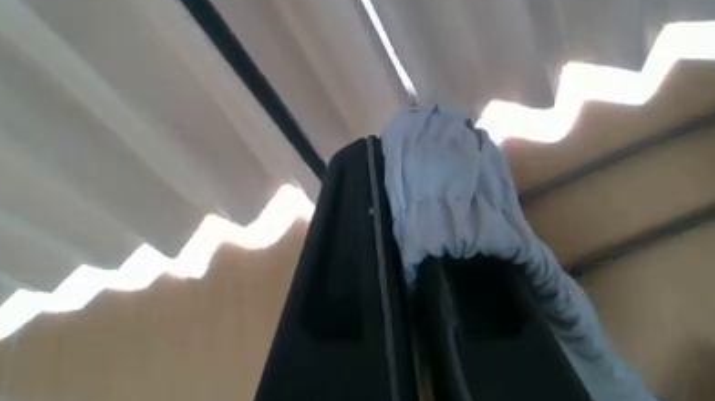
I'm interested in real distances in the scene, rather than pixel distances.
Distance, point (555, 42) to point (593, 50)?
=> 0.086 m
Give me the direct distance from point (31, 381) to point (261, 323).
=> 0.636 m
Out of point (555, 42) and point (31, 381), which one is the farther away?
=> point (31, 381)
